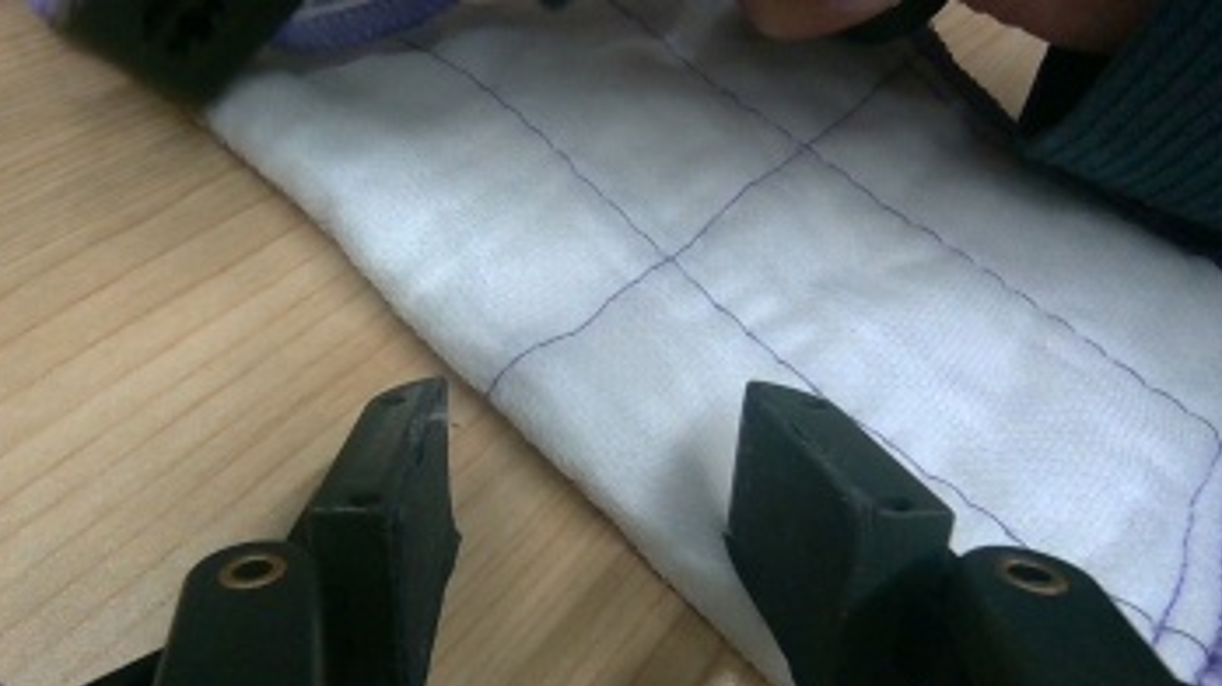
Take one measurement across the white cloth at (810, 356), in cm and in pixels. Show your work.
Actual span: about 16.7 cm
Edges: (337, 56), (1221, 617)
Span in the image = sqrt((1221 - 337)^2 + (617 - 56)^2) = 1047 px
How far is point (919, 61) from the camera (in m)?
0.164
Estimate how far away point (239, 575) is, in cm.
6.9
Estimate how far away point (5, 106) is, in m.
0.143
